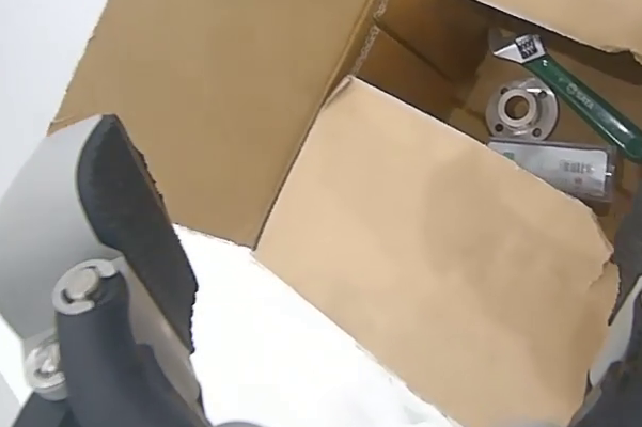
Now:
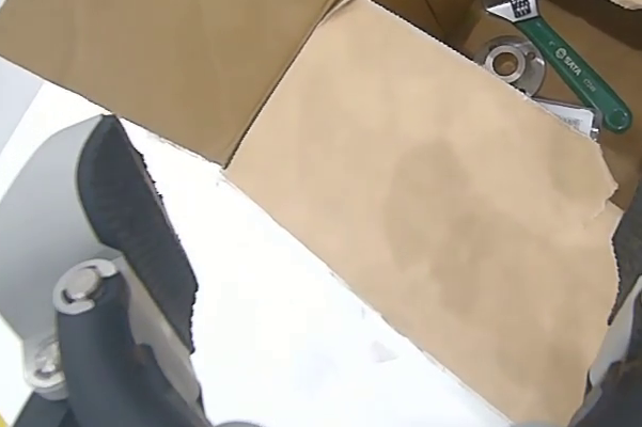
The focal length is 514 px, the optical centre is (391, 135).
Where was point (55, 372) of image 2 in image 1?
on the gripper
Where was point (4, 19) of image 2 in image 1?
[68, 106]
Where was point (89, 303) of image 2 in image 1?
on the gripper
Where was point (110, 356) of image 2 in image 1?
on the gripper
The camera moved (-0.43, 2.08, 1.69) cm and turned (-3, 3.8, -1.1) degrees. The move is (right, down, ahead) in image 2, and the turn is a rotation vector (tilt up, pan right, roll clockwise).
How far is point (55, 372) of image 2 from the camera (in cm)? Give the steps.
In image 1: it moves with the camera, so can't triangulate
Estimated depth ~ 7.1 cm
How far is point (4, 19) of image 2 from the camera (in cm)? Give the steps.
In image 1: (68, 106)
Lens distortion: too large to triangulate
Estimated depth ~ 21.5 cm
